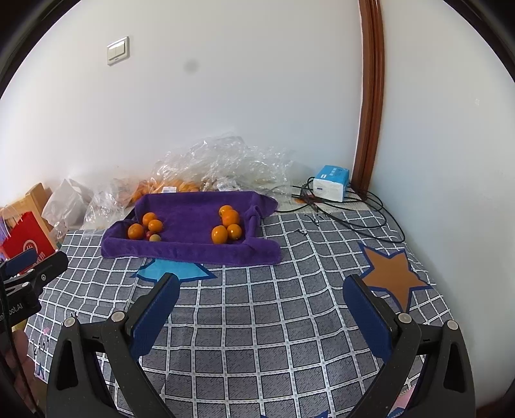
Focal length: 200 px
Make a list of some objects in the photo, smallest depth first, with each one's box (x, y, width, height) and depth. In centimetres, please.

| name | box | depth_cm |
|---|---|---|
| orange fruit | [211, 225, 17, 19] | 37.1 |
| orange fruit | [127, 223, 18, 17] | 38.2 |
| orange fruit | [227, 224, 15, 16] | 39.1 |
| orange fruit | [147, 219, 16, 14] | 40.5 |
| orange fruit | [222, 209, 18, 19] | 41.4 |
| orange fruit | [142, 212, 14, 15] | 42.4 |
| clear plastic bag | [82, 178, 57, 53] | 45.7 |
| purple cloth tray | [101, 191, 180, 75] | 46.2 |
| blue tissue pack | [313, 165, 37, 37] | 51.4 |
| black cable | [276, 177, 130, 67] | 52.6 |
| clear plastic bag | [147, 136, 145, 58] | 57.1 |

